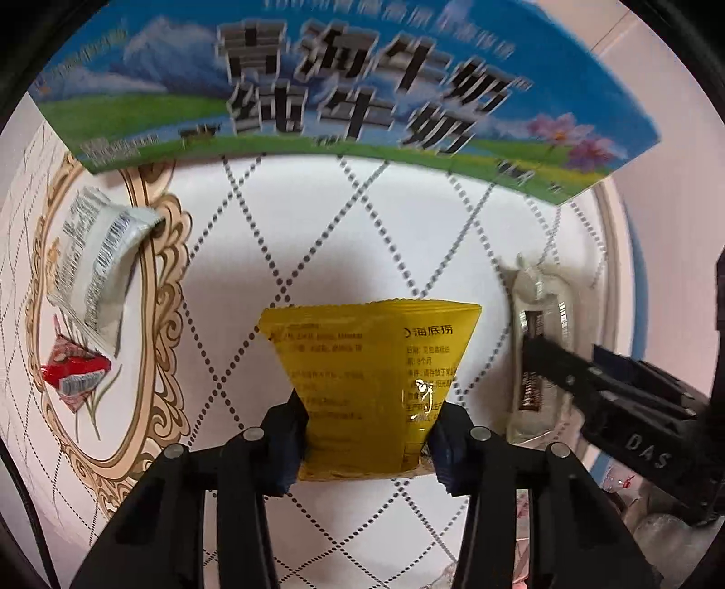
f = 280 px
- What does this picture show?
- A black gripper is around a yellow packet above a white patterned surface, with a few small packets and a blue and green box with Chinese writing nearby.
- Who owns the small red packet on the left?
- The photo can't tell us who owns it.
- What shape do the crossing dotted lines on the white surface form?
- They form diamond shapes.
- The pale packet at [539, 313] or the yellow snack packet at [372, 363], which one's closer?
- The yellow snack packet.
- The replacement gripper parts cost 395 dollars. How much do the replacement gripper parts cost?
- They cost 395 dollars.
